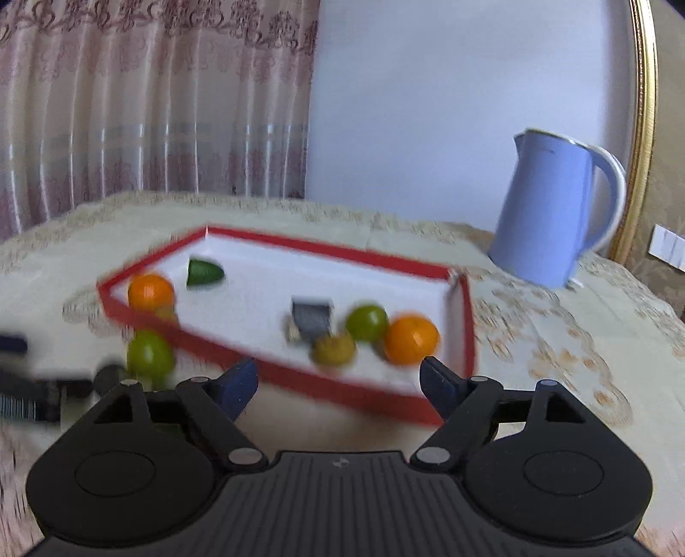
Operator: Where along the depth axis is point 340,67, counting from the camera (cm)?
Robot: 106.6
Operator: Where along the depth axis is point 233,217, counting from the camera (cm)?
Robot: 53.0
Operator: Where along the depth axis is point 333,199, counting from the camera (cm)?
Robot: 130.4
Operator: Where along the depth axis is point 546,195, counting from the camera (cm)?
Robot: 37.6
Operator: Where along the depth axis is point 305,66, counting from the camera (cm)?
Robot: 111.9
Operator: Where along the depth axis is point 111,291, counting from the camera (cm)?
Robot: 24.5
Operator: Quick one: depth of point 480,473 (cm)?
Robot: 4.8
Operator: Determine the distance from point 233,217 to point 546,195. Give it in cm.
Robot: 50.5
